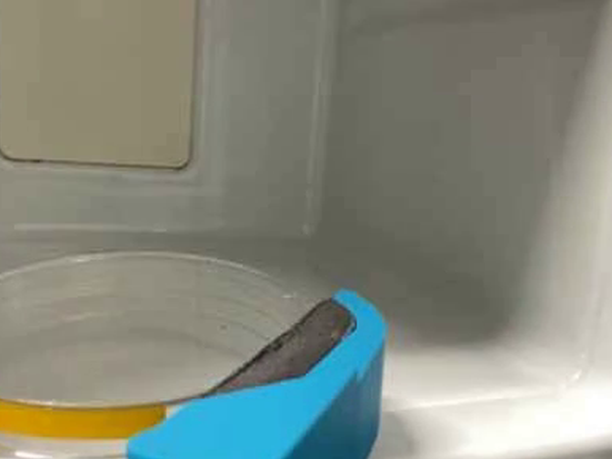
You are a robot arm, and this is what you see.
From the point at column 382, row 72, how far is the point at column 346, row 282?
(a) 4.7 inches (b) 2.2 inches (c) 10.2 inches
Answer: a
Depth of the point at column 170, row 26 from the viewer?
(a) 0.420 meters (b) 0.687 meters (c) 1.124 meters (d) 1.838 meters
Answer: a
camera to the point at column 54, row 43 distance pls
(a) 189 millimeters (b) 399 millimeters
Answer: b
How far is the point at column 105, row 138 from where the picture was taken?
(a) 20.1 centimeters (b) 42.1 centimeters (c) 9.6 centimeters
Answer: b
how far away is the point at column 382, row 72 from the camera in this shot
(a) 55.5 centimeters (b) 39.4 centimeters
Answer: b
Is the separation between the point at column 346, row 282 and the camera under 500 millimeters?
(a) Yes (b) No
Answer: a
